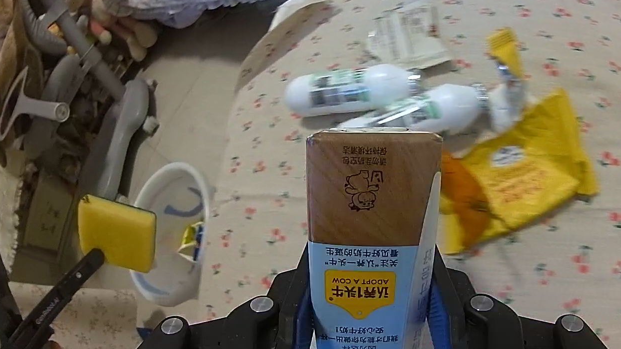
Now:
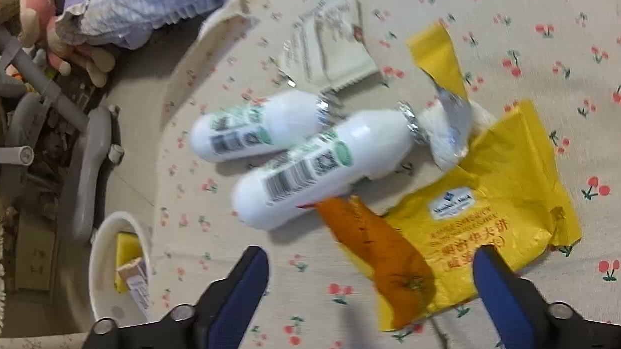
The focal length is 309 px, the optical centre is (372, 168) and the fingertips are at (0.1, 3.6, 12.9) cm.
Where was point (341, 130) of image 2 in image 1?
[433, 93]
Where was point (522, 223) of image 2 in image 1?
[557, 173]
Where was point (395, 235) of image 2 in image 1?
[467, 173]
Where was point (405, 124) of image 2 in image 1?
[476, 96]
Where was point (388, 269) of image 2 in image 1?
[463, 192]
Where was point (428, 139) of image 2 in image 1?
[489, 111]
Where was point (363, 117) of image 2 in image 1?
[448, 87]
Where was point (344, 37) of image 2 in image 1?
[423, 32]
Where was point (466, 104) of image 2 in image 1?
[521, 88]
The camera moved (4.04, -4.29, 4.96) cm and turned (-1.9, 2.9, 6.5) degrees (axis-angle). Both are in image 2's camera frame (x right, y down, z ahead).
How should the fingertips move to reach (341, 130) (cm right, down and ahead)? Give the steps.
In image 1: (433, 93)
Lens distortion: small
With the camera's turn undone = (433, 93) rotated by (1.9, -2.9, -6.5) degrees = (408, 77)
Disparity in x = 408 − 341 = 67 px
Pixels from centre = 408 − 372 = 36 px
Depth = (focal length × move right − pixels from centre × move ahead) / disparity = (309 × 4.04 − 36 × 4.96) / 67 = (1248.36 − 178.56) / 67 = 1069.8 / 67 = 16.0 cm
Right of the camera = (x − centre x) × depth / focal length = (341 − 372) × 16.0 / 309 = -1.6 cm
Down from the camera = (y − centre y) × depth / focal length = (130 − 168) × 16.0 / 309 = -2.0 cm
Offset = (right, down, depth) − fingertips = (-1.6, -2.0, 16.0) − (0.1, 3.6, 12.9) = (-1.7, -5.6, 3.1) cm
Would the fingertips close on that exact spot? no
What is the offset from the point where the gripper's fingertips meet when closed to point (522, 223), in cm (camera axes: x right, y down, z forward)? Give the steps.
In image 1: (557, 173)
Lens distortion: too large to triangulate
Depth by eye ≈ 13.5 cm
Right of the camera ≈ 7.2 cm
Down from the camera ≈ 2.6 cm
Offset = (right, down, depth) − fingertips = (7.2, 2.6, 13.5) − (0.1, 3.6, 12.9) = (7.1, -1.0, 0.6) cm
Would the fingertips close on that exact spot? no
